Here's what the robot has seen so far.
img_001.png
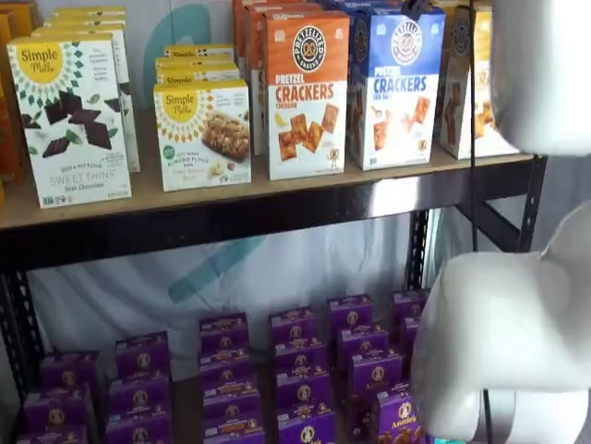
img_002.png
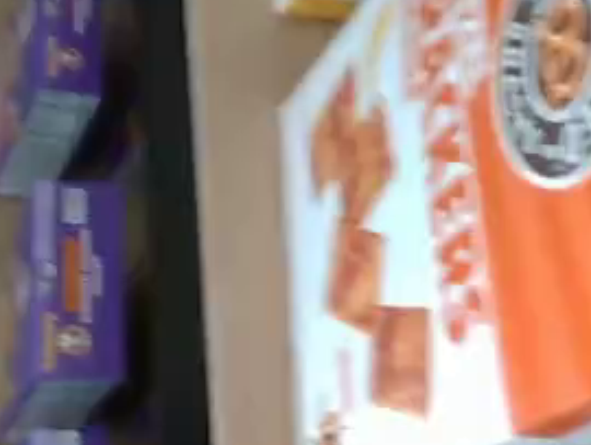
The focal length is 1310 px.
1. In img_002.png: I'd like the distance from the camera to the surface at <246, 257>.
16.4 inches or so.
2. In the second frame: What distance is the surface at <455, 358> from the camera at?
11.8 inches.
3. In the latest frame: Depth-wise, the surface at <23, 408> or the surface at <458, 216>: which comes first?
The surface at <458, 216> is nearer the lens.
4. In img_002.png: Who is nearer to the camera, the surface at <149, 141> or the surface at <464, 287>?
It's the surface at <464, 287>.
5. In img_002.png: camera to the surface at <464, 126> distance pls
11.8 inches from the camera.
